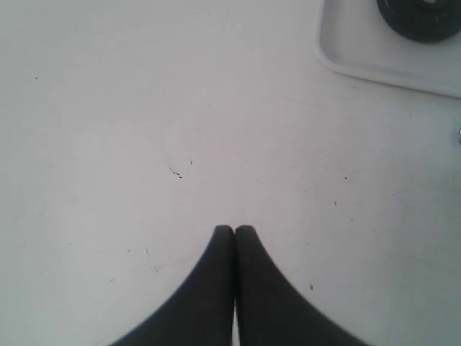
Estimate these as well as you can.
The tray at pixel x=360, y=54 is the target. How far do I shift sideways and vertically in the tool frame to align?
You'd move 4.8 inches to the right and 1.7 inches up.
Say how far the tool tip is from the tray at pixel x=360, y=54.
Looks like 11.2 inches.
